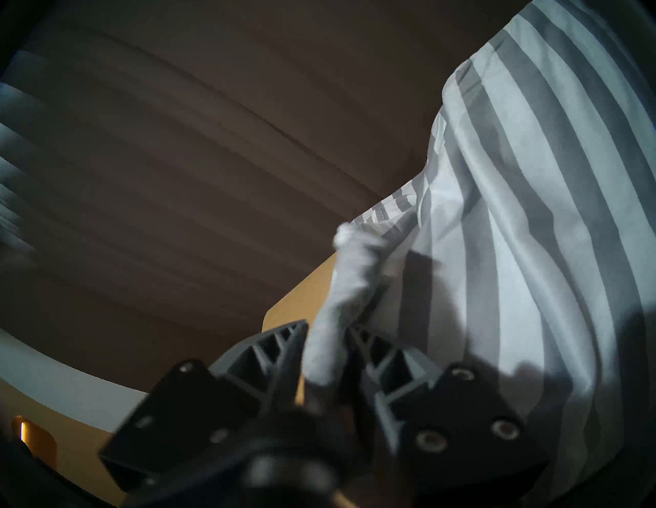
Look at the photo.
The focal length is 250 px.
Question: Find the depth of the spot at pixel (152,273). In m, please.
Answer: 1.322 metres

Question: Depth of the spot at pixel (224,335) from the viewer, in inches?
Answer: 77.4 inches

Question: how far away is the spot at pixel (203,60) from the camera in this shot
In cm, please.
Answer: 58.4 centimetres

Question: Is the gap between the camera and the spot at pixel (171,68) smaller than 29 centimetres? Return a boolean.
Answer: False

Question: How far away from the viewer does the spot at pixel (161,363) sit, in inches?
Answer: 59.3 inches

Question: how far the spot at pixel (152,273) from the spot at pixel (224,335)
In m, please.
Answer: 0.864 metres

